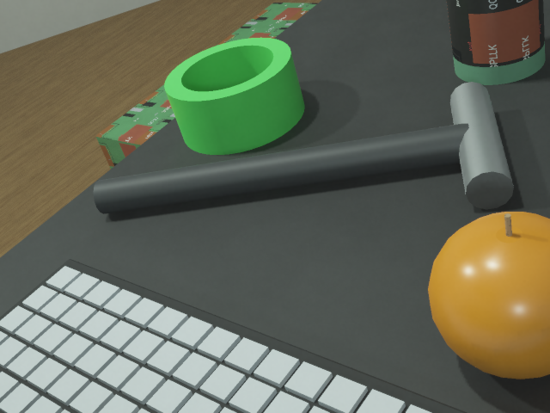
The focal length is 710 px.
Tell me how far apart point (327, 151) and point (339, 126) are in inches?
3.03

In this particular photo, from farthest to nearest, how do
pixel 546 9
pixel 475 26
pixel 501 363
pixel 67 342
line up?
pixel 546 9, pixel 475 26, pixel 67 342, pixel 501 363

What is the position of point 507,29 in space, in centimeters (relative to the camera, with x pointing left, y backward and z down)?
(-16.5, -50.2, -12.5)

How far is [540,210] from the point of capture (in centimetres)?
40.5

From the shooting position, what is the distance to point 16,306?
43.4 cm

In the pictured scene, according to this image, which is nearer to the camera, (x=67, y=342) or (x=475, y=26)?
(x=67, y=342)

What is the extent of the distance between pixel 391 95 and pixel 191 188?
18.1 centimetres

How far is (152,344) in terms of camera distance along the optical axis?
37.1 cm

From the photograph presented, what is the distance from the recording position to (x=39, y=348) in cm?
39.6

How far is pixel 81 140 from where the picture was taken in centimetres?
240.8

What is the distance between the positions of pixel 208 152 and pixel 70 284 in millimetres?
165

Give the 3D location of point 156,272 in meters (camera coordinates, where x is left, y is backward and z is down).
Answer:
(0.075, -0.449, 0.042)

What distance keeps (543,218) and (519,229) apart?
0.018 metres

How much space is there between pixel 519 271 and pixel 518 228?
0.074 ft

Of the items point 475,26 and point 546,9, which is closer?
point 475,26

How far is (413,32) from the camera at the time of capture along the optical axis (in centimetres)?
63.9

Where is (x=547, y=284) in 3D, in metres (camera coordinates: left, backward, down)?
(-0.107, -0.278, 0.031)

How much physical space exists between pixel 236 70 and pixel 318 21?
0.514 ft

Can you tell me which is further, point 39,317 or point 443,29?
point 443,29

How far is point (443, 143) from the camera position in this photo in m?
0.446

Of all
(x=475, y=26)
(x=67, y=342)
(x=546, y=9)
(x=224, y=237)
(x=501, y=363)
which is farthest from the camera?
(x=546, y=9)

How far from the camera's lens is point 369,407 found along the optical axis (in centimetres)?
30.5

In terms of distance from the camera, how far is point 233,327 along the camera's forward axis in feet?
1.217
